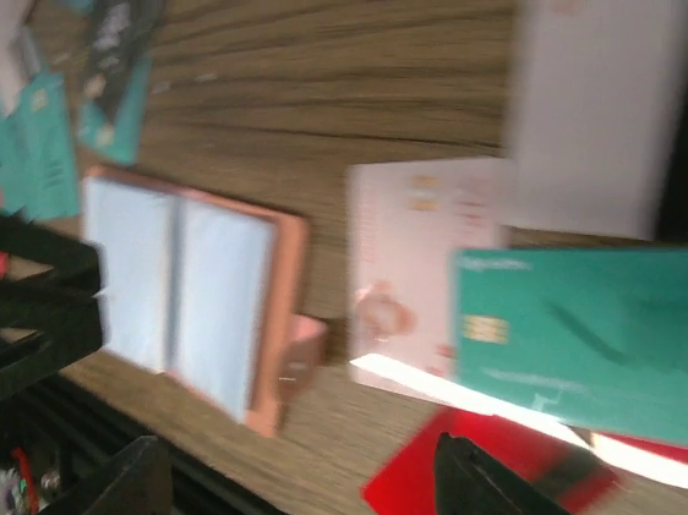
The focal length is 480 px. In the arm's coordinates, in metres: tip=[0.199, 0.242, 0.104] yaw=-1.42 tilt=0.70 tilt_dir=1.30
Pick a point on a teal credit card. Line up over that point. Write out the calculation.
Teal credit card: at (569, 335)
Where the gripper would land: (461, 358)
Gap right in the picture ≈ 0.032 m
Gap up in the picture ≈ 0.013 m
Picture right, in the arm's axes = (cos(yaw), sin(yaw)) = (cos(-1.42), sin(-1.42)) = (0.150, -0.989)
Picture up, in the arm's axes = (-sin(yaw), cos(yaw)) = (0.989, 0.150)
Move = gap right × picture right + gap up × picture up = 0.032 × (0.150, -0.989) + 0.013 × (0.989, 0.150) = (0.018, -0.030) m
Goal = tip + move = (0.199, 0.242) + (0.018, -0.030) = (0.217, 0.212) m
Distance to move = √(0.018² + (-0.030)²) = 0.035 m
Already lined up (within 0.02 m)? 0.035 ≥ 0.02, so no
